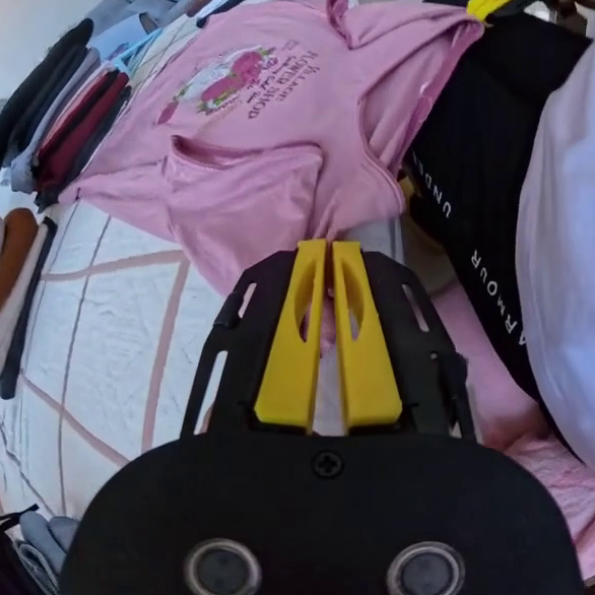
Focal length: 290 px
Check if the spot at pixel <458, 89> is closer to camera than the spot at pixel <88, 334>. (yes/no)
Answer: yes
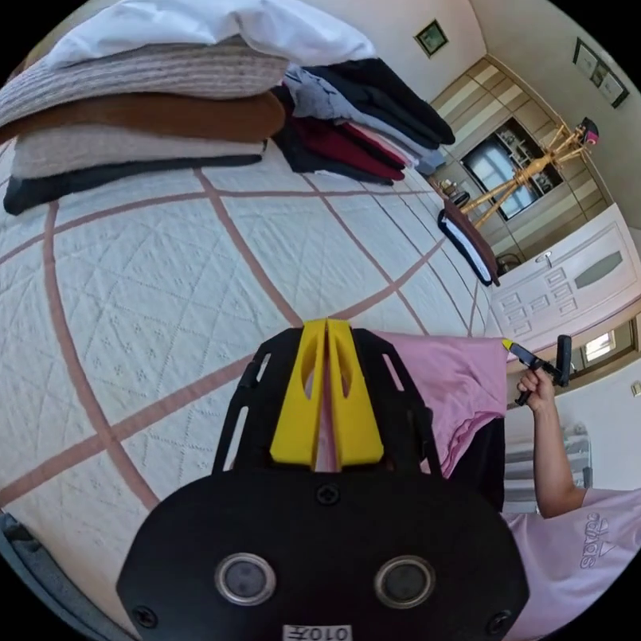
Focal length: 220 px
Check if the spot at pixel <256, 438> is closer to camera than the spot at pixel <410, 259>. (yes/no)
Answer: yes
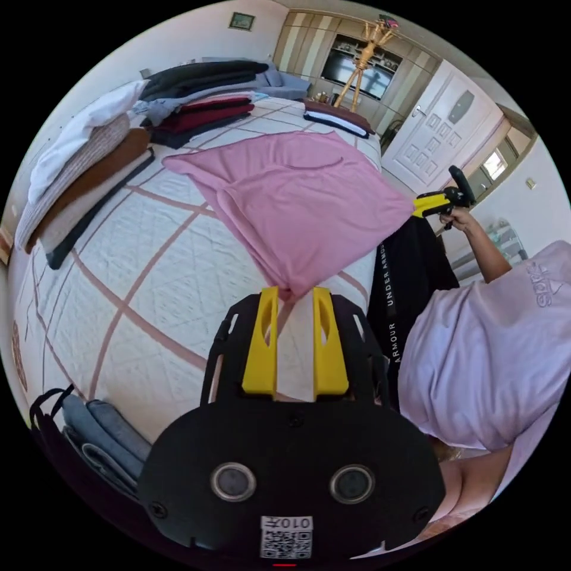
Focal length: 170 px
Check if the spot at pixel <146, 317> is closer to camera than the spot at pixel <426, 265>. (yes/no)
Answer: yes
